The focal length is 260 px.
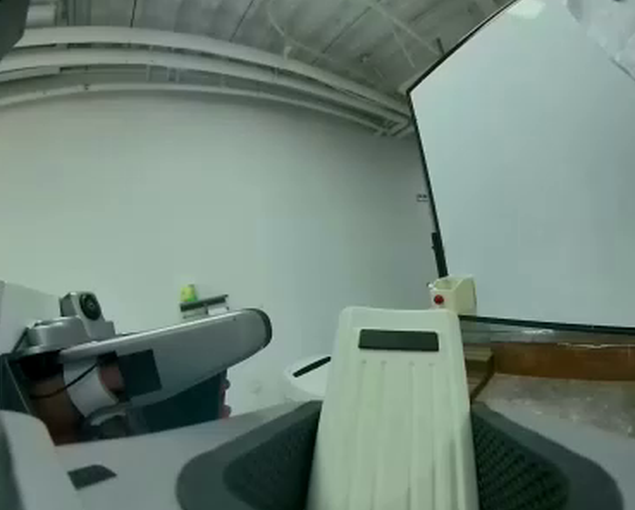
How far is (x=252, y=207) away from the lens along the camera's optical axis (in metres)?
1.969

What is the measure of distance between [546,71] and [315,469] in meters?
0.793

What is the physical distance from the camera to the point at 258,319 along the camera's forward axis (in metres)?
0.149

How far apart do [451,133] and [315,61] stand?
1790 millimetres

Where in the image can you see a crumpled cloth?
[634, 18]

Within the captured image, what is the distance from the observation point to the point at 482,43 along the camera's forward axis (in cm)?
53.4

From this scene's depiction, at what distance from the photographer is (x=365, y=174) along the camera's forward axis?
257.9 centimetres

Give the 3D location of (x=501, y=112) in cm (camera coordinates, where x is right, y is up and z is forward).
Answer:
(46.2, 39.7, 53.5)

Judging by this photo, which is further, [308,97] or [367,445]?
[308,97]

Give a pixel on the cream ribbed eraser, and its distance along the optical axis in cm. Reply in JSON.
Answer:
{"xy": [391, 462], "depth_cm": 6.5}

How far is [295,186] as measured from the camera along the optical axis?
216.9cm

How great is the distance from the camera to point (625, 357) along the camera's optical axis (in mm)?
786

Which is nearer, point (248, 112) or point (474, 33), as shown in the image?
point (474, 33)

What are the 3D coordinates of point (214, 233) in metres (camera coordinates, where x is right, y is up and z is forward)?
(-0.700, 0.147, 1.808)

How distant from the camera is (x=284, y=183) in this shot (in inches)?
83.83

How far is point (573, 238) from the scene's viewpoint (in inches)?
15.89

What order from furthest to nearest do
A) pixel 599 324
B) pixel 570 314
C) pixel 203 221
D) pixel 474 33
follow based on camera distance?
pixel 203 221
pixel 474 33
pixel 570 314
pixel 599 324

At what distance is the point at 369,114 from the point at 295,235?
1.555m

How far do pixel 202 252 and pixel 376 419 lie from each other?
185.0 cm
